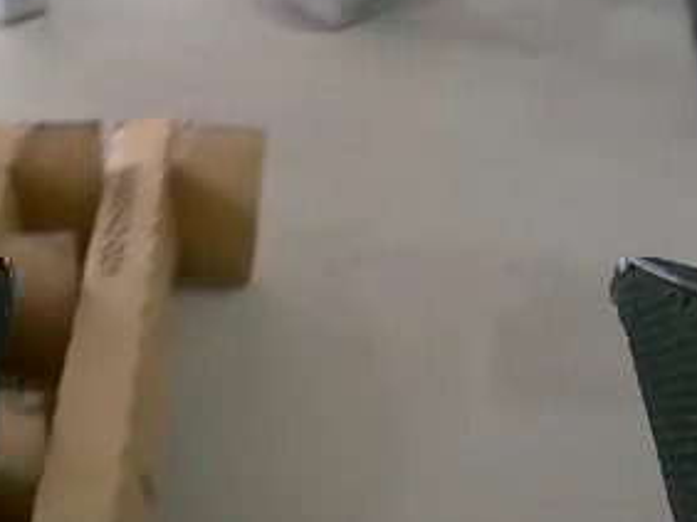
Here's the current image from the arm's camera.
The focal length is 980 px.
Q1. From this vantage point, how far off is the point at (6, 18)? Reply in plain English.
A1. The point at (6, 18) lies at roughly 37.9 centimetres from the camera.

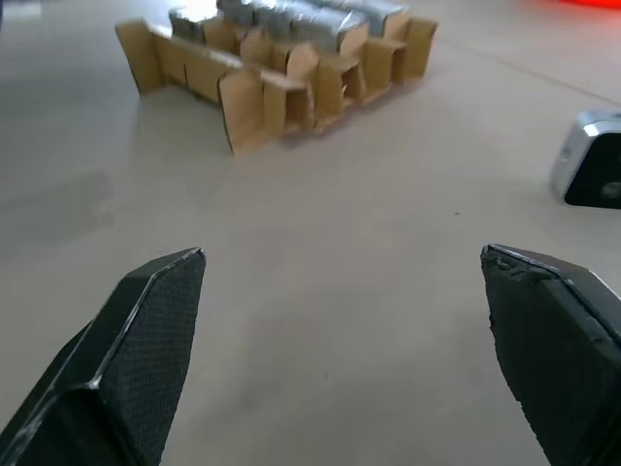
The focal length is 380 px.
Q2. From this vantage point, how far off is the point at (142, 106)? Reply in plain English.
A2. The point at (142, 106) lies at roughly 29.1 centimetres from the camera.

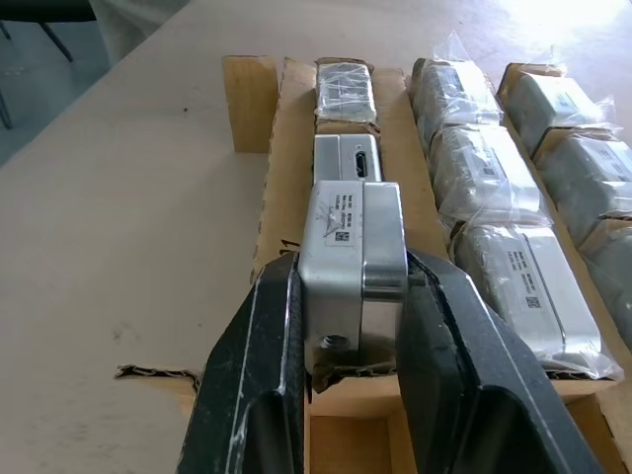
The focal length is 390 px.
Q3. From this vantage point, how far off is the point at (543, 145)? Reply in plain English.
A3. The point at (543, 145) lies at roughly 15.5 centimetres from the camera.

